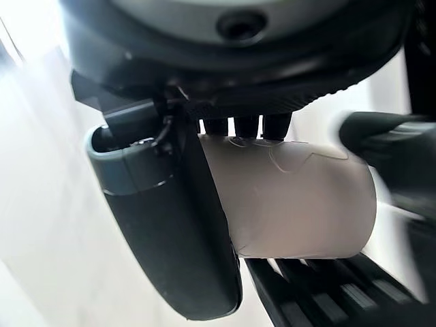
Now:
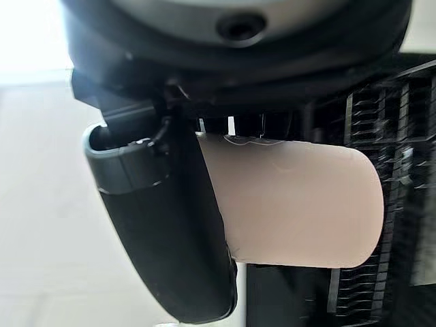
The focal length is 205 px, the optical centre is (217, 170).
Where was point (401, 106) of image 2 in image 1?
out of view
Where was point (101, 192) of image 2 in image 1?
on the gripper
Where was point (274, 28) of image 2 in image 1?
on the gripper
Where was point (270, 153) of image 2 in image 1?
moved
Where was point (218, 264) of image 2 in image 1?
on the gripper
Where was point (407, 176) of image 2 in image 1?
out of view
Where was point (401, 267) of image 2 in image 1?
out of view
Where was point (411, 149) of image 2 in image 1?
out of view
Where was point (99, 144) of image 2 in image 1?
on the gripper
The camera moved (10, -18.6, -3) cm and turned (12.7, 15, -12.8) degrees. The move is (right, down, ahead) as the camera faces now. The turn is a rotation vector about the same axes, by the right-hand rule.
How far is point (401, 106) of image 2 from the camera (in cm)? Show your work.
In image 1: out of view, so can't triangulate
Depth: about 36.1 cm
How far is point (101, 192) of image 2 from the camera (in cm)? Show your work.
In image 1: it moves with the camera, so can't triangulate
Depth: about 6.2 cm
